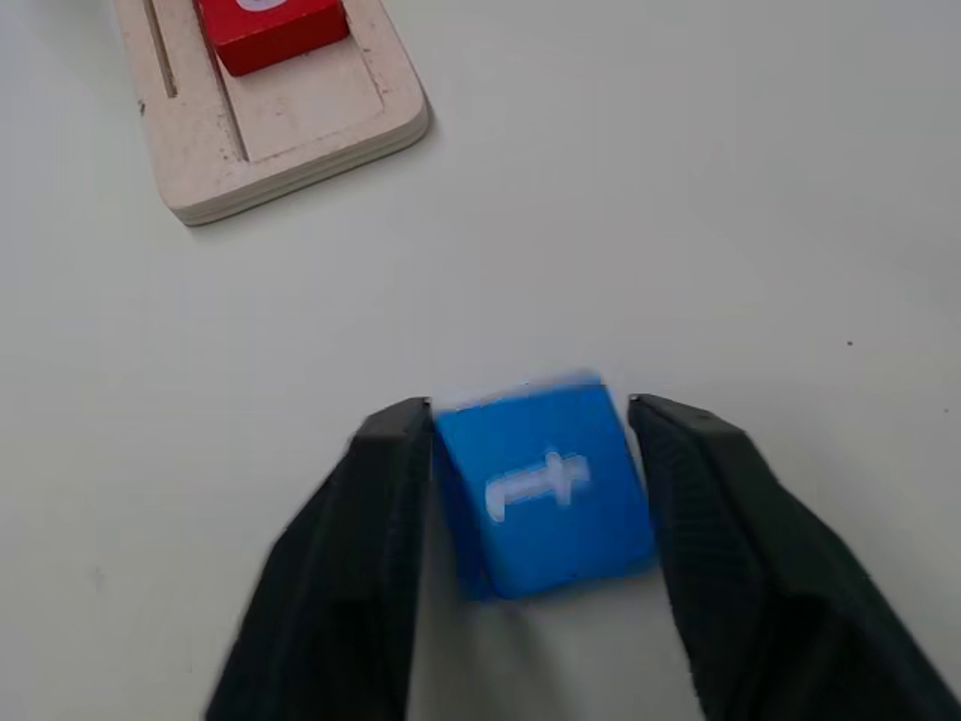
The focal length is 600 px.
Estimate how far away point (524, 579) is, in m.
0.093
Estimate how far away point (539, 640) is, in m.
0.093
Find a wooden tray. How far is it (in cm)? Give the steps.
Position in the image: (234, 143)
Edge pixels: (142, 116), (404, 53)
Size in the image = √((404 − 142)² + (116 − 53)²) = 269 px
Actual size ≈ 6.2 cm
Depth = focal length × actual size ÷ size in the image = 600 × 6.2 ÷ 269 = 13.8 cm
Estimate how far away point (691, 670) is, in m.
0.083
